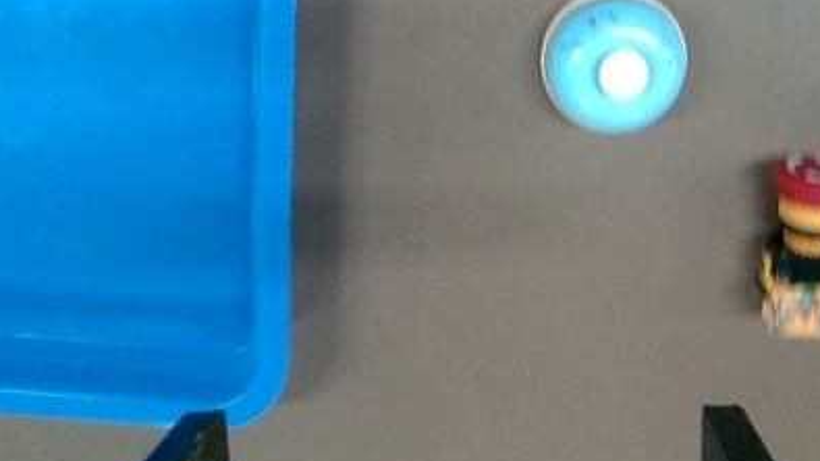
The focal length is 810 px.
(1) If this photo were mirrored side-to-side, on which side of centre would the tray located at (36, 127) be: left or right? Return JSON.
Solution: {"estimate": "right"}
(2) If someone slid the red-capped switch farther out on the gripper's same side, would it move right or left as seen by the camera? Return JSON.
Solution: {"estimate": "right"}
